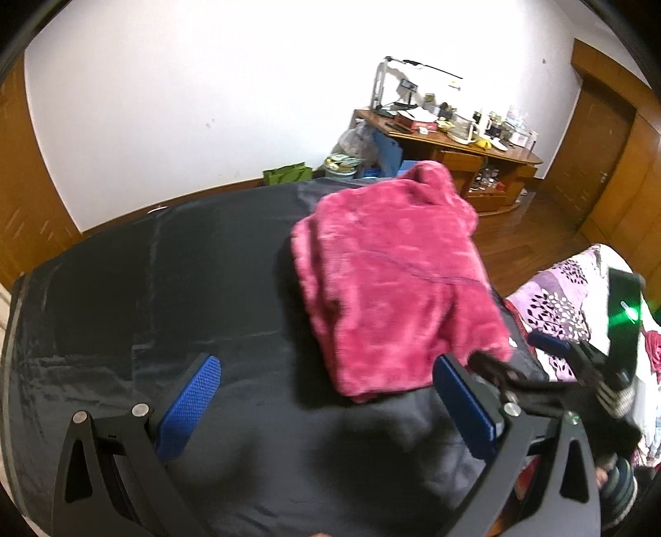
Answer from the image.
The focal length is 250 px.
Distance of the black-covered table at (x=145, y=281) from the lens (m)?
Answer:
That's 0.346 metres.
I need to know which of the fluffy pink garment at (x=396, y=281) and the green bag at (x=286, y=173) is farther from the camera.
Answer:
The green bag, it's more distant.
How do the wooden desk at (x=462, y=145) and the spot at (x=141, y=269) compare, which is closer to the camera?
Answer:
The spot at (x=141, y=269) sits closer.
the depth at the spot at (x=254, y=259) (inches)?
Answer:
About 15.3 inches.
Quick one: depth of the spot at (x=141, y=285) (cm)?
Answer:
I'd say 34.0 centimetres.
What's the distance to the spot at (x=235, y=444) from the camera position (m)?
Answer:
Its depth is about 0.230 metres.
